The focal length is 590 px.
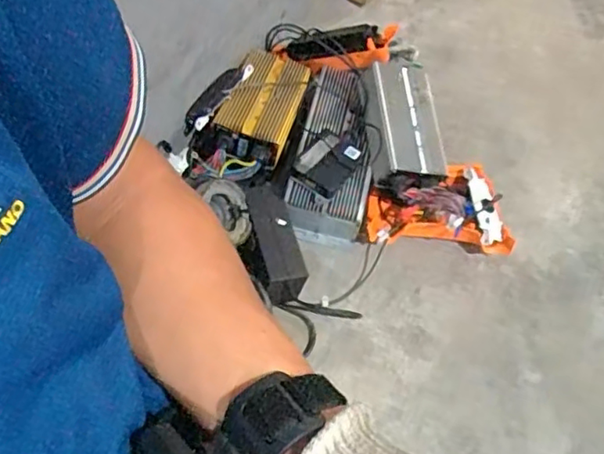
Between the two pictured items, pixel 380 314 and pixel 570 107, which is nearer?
pixel 380 314

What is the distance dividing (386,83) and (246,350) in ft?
2.789

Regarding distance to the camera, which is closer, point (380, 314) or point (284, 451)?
point (284, 451)

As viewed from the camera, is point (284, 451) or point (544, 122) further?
point (544, 122)

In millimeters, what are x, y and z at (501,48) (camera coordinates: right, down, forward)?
(436, -390, 1283)

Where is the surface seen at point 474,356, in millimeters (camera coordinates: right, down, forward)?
(283, 213, 966)

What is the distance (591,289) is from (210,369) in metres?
0.921

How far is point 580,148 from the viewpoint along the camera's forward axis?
1174 millimetres

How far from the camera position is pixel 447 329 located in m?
0.989

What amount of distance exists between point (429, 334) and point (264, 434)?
0.759m

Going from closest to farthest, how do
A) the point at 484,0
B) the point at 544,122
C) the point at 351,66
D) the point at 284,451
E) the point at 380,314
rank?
1. the point at 284,451
2. the point at 380,314
3. the point at 351,66
4. the point at 544,122
5. the point at 484,0

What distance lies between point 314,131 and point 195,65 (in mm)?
229

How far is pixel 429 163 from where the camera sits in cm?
101.0

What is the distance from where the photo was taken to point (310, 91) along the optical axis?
1.109 metres

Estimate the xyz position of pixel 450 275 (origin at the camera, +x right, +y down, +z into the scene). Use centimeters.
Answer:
(26.0, 8.4, 103.1)

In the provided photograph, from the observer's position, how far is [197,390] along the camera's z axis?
0.951ft

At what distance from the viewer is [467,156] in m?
1.176

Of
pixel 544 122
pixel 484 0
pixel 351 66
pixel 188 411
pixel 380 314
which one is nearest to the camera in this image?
pixel 188 411

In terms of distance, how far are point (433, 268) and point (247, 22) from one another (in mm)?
555

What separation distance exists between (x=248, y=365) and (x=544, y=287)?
2.844ft

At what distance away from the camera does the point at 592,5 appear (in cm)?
134.1

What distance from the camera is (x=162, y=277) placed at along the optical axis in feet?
1.027

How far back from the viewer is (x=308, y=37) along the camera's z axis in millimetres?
1130
